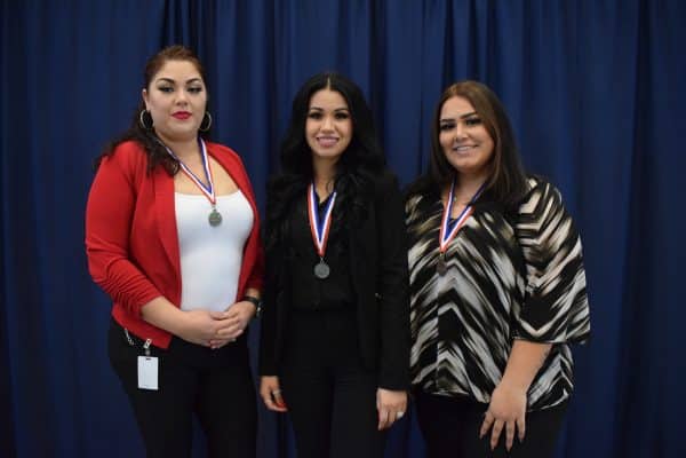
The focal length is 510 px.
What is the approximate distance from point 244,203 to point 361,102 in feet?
1.62

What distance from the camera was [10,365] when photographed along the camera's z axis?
2.55m

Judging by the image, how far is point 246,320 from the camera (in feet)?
5.27

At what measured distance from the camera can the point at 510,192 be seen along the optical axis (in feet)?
5.00

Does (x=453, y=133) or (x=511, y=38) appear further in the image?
(x=511, y=38)

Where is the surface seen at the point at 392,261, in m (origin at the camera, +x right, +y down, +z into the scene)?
(0.15, 0.10, 1.54)

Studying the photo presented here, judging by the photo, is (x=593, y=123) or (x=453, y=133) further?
(x=593, y=123)

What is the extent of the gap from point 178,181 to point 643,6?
2212 mm

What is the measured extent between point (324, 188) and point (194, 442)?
156 centimetres

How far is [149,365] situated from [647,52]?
246cm

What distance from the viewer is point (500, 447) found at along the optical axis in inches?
59.1

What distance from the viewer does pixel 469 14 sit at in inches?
89.7

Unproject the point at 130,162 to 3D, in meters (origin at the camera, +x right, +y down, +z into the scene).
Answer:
(-0.63, -0.20, 1.51)

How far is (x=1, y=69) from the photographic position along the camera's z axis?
2.51 meters

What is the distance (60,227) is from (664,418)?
3038mm

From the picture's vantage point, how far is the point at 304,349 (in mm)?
1560

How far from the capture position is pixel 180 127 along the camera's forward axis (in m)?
1.58

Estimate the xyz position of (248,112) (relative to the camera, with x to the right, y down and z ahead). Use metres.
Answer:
(-0.44, -0.54, 2.38)

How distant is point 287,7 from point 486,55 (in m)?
0.93

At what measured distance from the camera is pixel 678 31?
2.32 metres

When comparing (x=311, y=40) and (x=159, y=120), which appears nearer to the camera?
(x=159, y=120)
